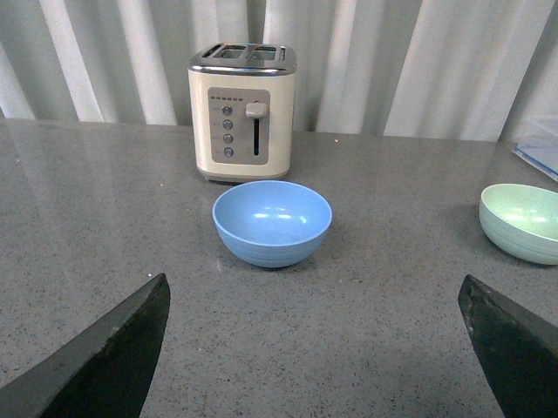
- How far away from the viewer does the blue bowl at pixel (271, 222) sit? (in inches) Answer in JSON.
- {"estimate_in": 17.7}
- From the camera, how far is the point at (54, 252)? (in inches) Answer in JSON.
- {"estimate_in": 15.8}
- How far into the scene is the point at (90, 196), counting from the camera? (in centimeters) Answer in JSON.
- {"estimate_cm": 51.3}
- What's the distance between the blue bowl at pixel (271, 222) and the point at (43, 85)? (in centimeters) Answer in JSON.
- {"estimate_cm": 67.8}
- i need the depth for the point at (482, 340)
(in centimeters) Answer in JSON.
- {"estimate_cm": 9.0}
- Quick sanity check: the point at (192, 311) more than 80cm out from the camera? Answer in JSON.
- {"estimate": false}
